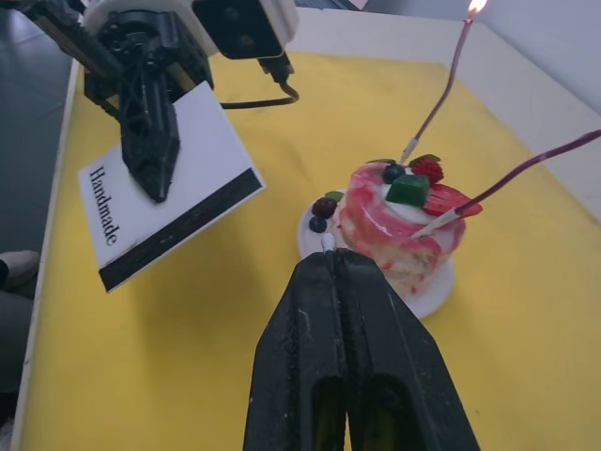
Quick one: depth of the point at (173,241)?
1. 9 centimetres
2. 16 centimetres
3. 6 centimetres
4. 3 centimetres
2.

What's the distance to the point at (397,179) from the camera position?
1. 104 centimetres
2. 48 centimetres
3. 22 centimetres
3.

What's the 3D distance the point at (390,289) to the point at (210,109)?
1. 30 centimetres
2. 14 centimetres
3. 136 centimetres
4. 64 centimetres
2.

